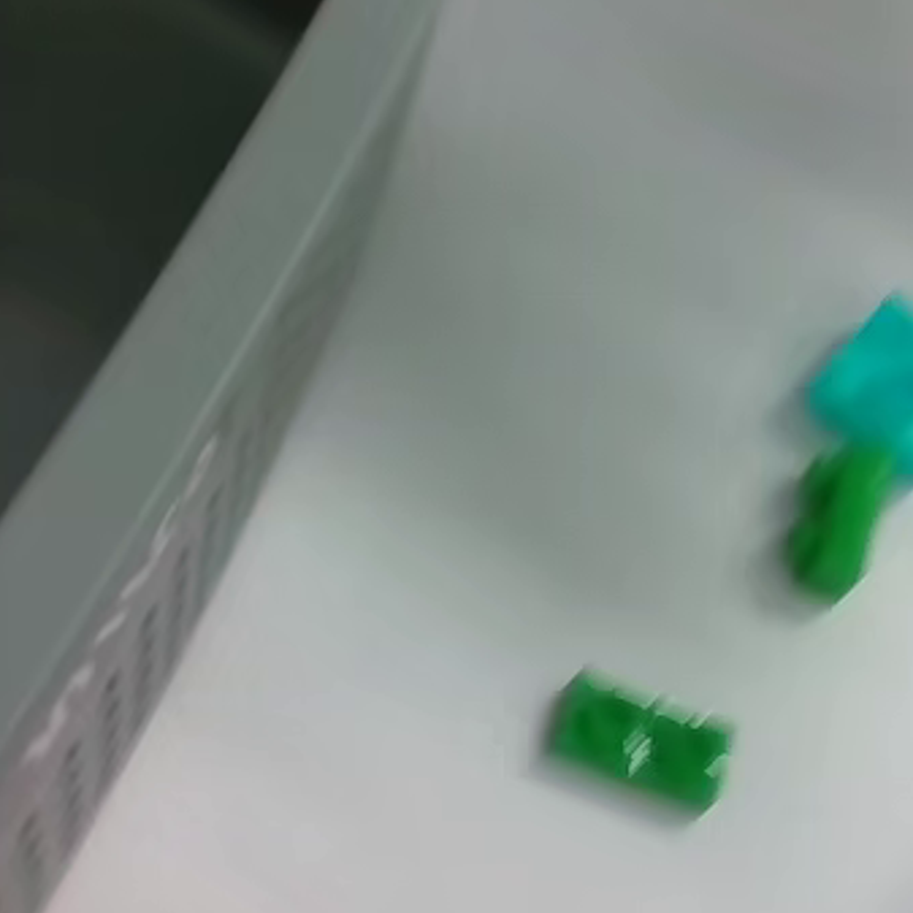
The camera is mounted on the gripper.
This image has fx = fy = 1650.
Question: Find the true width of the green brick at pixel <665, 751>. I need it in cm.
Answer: 1.6 centimetres, roughly.

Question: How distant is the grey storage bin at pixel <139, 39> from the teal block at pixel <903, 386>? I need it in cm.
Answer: Straight line: 17.7 centimetres.

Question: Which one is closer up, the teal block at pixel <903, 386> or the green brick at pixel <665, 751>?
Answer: The green brick, I think.

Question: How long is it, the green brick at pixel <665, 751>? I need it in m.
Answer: 0.033 metres end to end.

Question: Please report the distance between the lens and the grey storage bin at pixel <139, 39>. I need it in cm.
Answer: About 35.1 centimetres from the camera.

